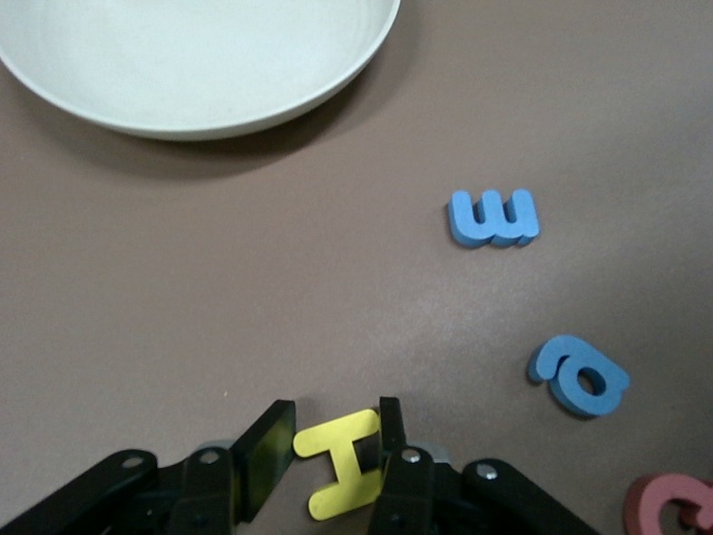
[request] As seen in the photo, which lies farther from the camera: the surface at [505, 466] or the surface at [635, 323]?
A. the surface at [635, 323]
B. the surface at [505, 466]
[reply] A. the surface at [635, 323]
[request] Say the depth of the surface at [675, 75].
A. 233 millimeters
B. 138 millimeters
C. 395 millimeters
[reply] A. 233 millimeters
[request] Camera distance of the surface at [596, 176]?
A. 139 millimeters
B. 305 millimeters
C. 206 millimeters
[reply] C. 206 millimeters
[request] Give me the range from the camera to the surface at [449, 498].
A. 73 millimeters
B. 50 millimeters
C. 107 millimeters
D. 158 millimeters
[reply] C. 107 millimeters
